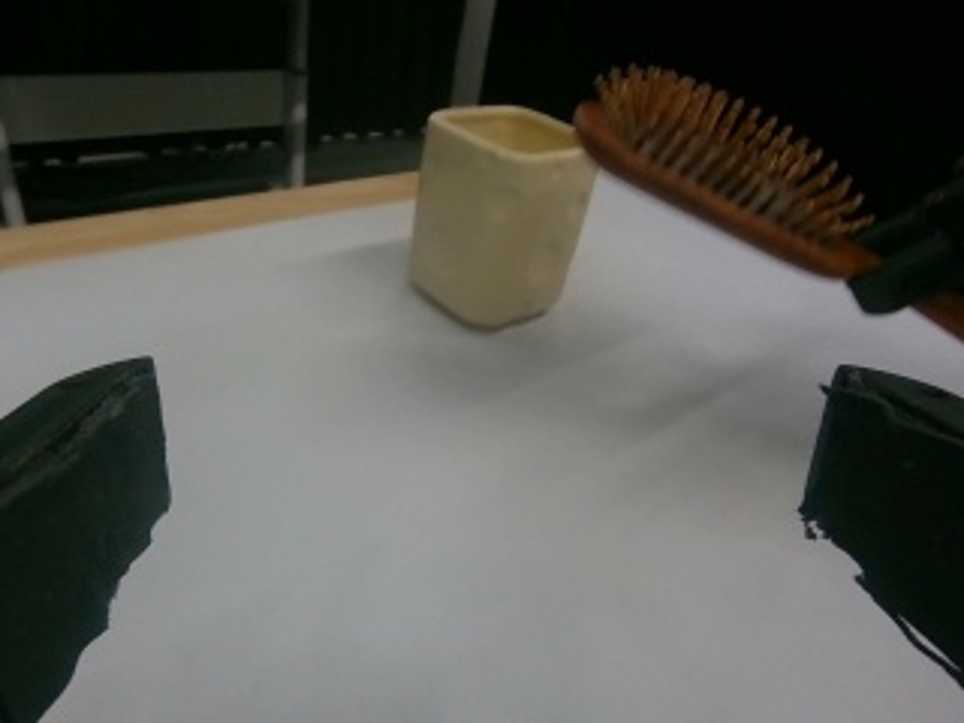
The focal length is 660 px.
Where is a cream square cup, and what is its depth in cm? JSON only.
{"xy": [507, 164], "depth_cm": 33.8}
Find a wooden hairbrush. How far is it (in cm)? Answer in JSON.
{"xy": [670, 134], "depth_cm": 27.5}
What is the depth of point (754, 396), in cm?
38.8
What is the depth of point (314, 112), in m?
2.318
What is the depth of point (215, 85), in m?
1.718
